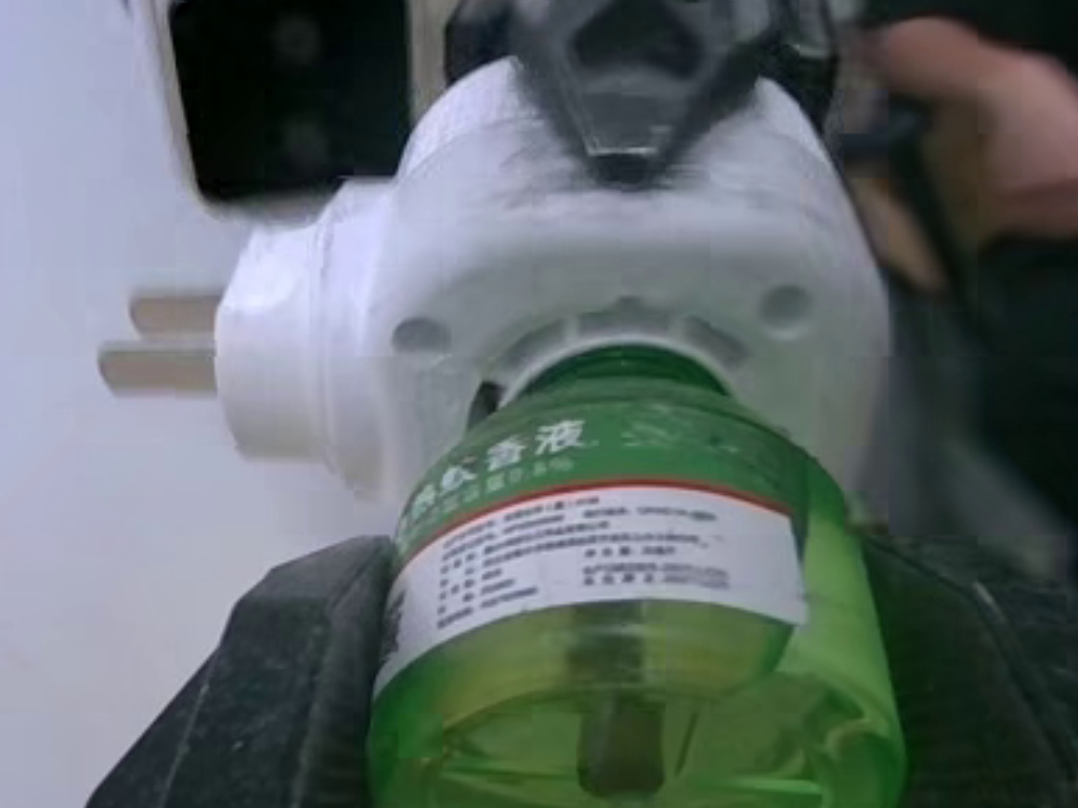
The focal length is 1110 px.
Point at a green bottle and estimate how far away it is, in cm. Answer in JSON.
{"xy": [714, 692], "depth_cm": 7.1}
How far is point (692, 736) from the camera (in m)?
0.07
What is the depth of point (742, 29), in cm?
11.3
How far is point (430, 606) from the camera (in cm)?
7.7
